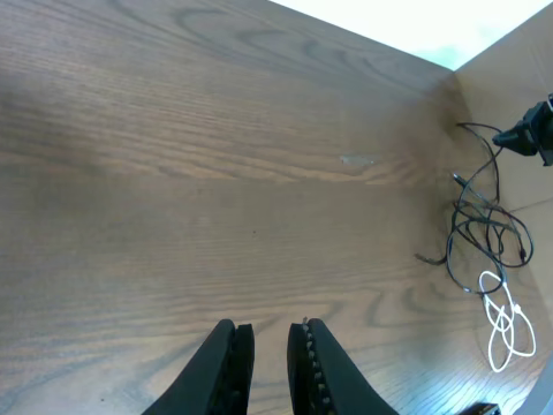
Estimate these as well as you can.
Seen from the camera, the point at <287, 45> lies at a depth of 65 centimeters.
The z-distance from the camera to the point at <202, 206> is 45 centimeters.
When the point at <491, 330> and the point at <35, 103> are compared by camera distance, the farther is the point at <491, 330>.
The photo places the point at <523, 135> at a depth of 66 centimeters.
